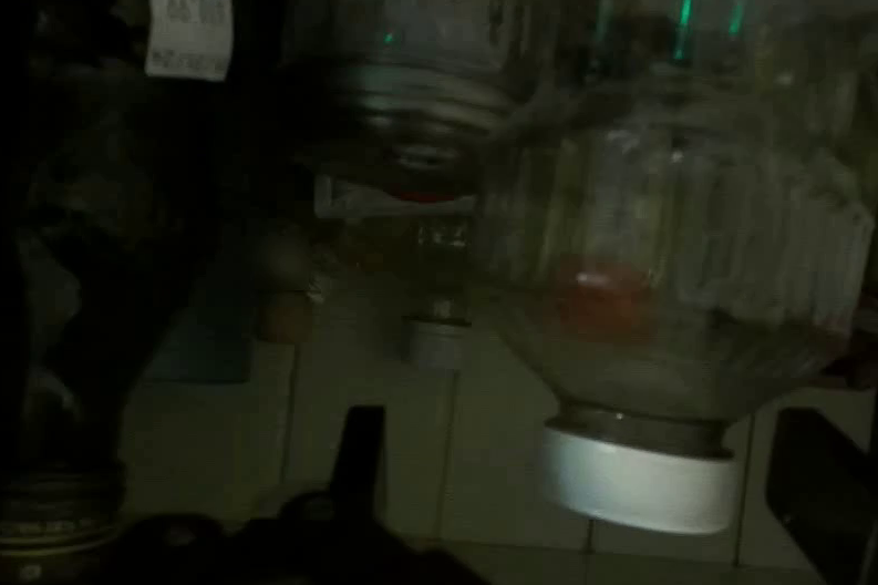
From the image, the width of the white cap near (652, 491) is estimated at 14 millimeters.
